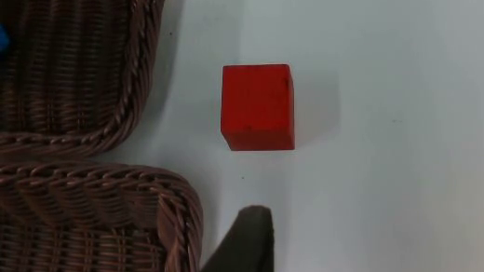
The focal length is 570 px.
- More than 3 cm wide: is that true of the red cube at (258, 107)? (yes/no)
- Yes.
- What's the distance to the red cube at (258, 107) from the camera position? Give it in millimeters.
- Approximately 390 mm.
